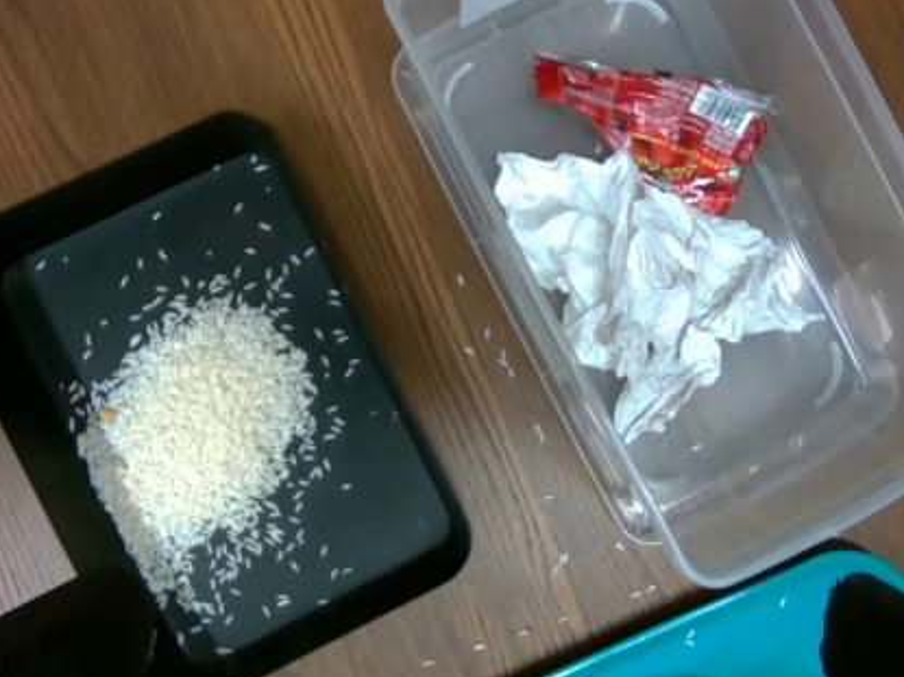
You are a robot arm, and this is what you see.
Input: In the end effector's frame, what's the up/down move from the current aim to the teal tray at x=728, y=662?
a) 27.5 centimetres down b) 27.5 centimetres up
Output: a
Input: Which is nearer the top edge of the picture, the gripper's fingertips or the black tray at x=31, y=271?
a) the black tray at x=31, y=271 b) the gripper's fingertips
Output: a
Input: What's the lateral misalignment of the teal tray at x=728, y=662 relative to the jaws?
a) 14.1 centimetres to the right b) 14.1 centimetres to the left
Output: a
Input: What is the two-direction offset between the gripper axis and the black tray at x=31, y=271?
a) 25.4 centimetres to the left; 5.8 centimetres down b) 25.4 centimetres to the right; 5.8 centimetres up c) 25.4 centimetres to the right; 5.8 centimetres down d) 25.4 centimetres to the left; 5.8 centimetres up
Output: a
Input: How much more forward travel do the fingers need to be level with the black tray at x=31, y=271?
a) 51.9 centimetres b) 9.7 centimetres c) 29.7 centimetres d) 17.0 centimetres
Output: c
